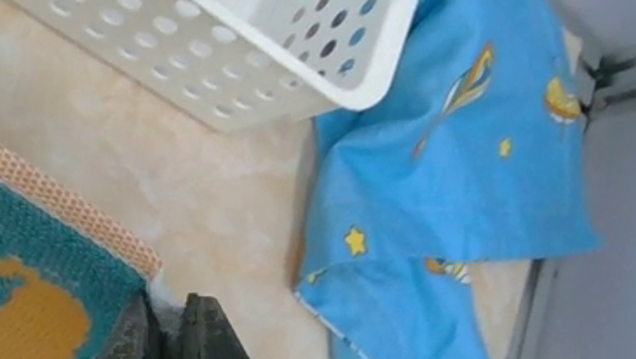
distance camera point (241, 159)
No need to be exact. Somewhere near 33 centimeters.
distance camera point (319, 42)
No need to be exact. Somewhere near 30 centimeters.
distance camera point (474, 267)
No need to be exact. Somewhere near 41 centimeters.
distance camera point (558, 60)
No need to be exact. Somewhere near 47 centimeters.
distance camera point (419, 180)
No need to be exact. Somewhere near 37 centimeters.
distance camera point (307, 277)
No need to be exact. Somewhere near 33 centimeters.
